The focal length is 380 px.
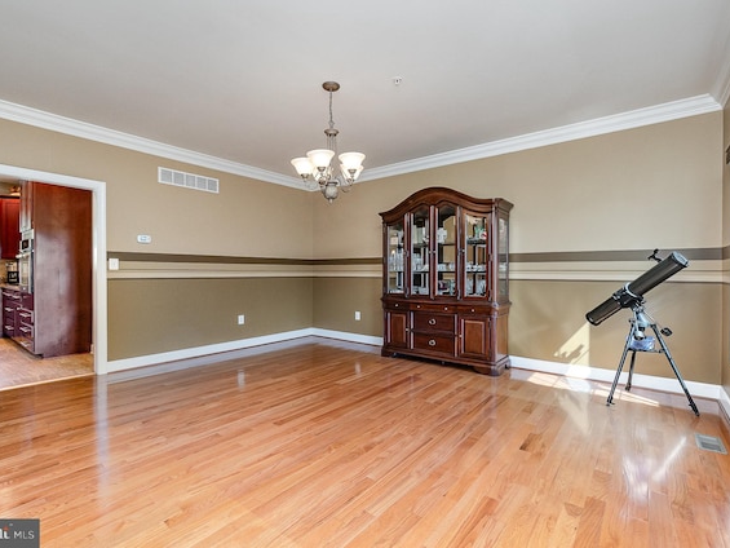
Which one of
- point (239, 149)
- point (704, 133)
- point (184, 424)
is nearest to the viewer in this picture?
point (184, 424)

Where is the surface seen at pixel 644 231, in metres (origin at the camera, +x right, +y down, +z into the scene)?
(2.60, -0.39, 3.50)

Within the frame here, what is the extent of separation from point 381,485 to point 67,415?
98.3 inches

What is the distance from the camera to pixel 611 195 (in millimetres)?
3655

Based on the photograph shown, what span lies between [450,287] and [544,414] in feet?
5.76

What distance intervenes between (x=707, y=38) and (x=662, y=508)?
110 inches

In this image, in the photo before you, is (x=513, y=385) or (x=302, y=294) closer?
(x=513, y=385)

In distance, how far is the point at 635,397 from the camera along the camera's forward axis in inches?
128

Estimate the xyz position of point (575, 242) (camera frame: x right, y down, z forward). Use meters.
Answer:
(2.17, -0.33, 3.88)

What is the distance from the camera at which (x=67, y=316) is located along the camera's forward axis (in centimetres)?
482

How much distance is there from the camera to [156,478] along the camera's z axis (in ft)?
6.57

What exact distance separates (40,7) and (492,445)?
3.72 meters

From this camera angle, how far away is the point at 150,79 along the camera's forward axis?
114 inches

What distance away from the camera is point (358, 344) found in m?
5.55

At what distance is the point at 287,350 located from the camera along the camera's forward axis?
16.8ft

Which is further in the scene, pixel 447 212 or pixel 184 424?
pixel 447 212

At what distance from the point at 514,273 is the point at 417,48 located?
106 inches

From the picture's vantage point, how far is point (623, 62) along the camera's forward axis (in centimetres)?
267

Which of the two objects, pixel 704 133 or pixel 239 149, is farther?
pixel 239 149

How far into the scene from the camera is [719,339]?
3.18 m

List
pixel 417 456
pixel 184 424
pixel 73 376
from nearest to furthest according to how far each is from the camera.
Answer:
1. pixel 417 456
2. pixel 184 424
3. pixel 73 376

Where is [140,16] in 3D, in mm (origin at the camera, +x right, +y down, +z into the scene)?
(-1311, -1503, 2185)

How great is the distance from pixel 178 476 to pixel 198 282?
3.14 m
